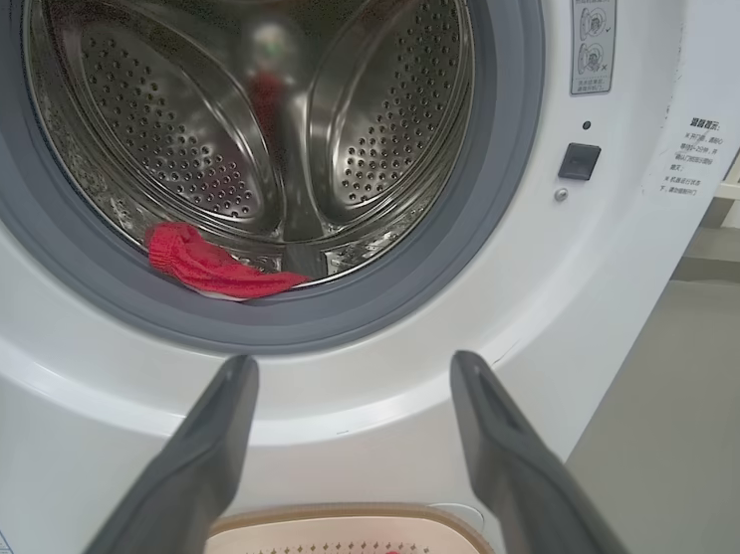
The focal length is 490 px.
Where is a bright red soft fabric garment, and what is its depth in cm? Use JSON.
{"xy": [186, 258], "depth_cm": 35.8}
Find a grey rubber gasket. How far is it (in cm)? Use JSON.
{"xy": [306, 320], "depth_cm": 34.4}
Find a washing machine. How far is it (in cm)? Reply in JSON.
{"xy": [505, 188], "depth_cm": 29.6}
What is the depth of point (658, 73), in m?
0.258
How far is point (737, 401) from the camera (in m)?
0.805
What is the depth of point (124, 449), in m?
0.369
